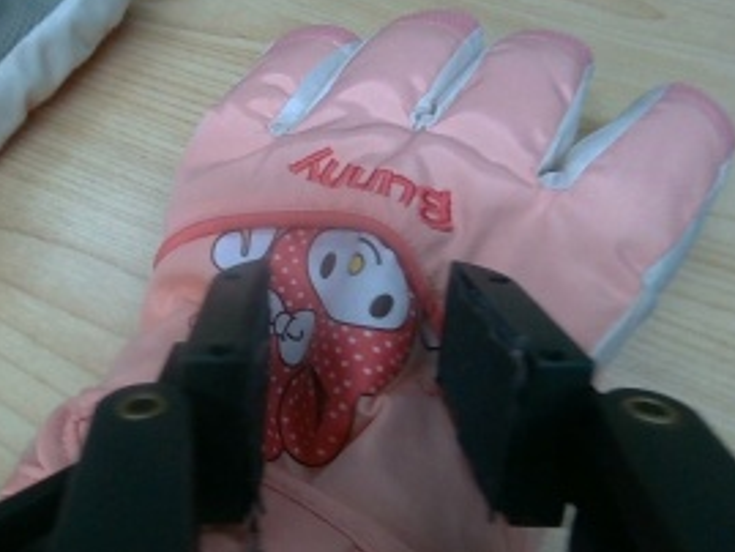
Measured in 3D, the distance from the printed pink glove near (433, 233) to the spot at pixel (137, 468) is 7.0 cm.
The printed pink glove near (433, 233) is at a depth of 11.1 cm.
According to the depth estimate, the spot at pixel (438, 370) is 10.0 cm from the camera.
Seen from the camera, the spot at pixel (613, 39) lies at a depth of 20.2 cm.
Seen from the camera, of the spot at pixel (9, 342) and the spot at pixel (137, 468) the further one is the spot at pixel (9, 342).
